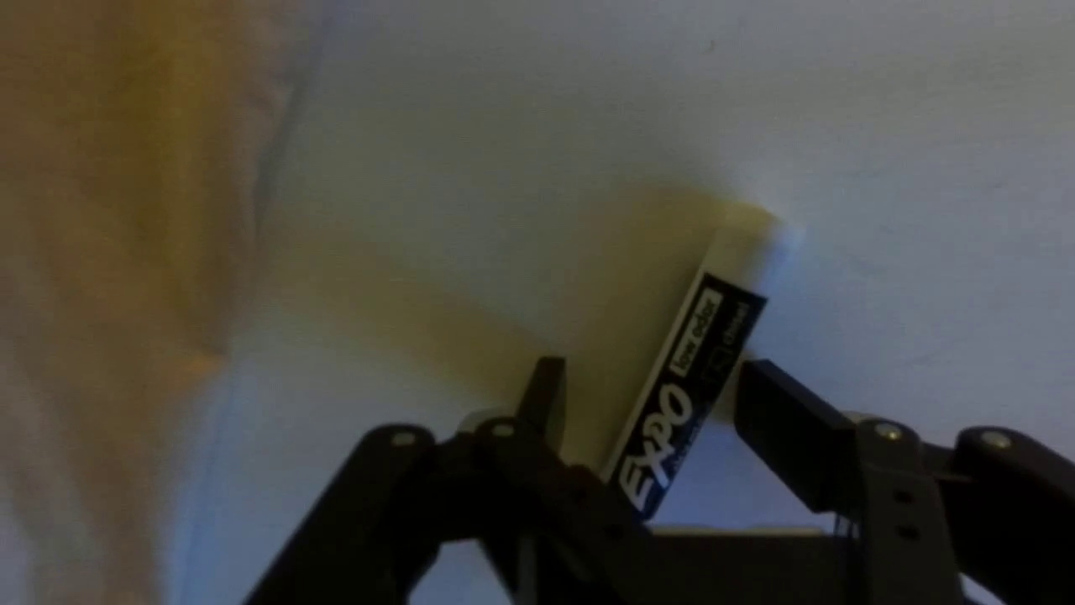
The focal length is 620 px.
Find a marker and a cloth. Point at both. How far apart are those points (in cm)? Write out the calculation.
Marker: at (693, 361), depth ≈ 15.1 cm
Cloth: at (125, 294), depth ≈ 16.1 cm
Difference across the image ≈ 14.6 cm
Depth difference = 16.1 - 15.1 = 1.0 cm
Straight-line distance = √(difference across the image² + depth difference²) = √(14.6² + 1.0²) = 14.6 cm
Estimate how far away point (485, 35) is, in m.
0.14
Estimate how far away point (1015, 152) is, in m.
0.15
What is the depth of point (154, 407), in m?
0.17
